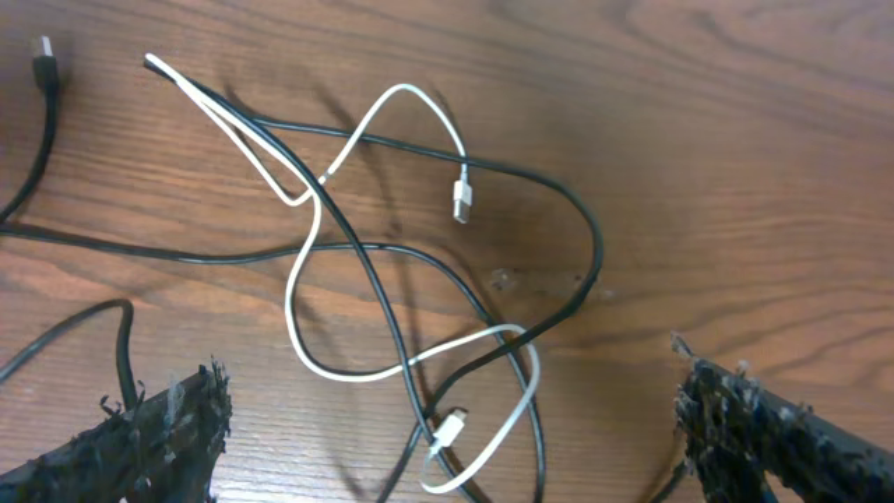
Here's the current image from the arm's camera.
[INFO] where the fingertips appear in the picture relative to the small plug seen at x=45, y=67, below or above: Below
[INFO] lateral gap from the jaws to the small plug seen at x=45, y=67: Left by 0.26 m
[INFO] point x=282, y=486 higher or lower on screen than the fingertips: Lower
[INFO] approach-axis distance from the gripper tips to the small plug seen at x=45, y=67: 0.24 m
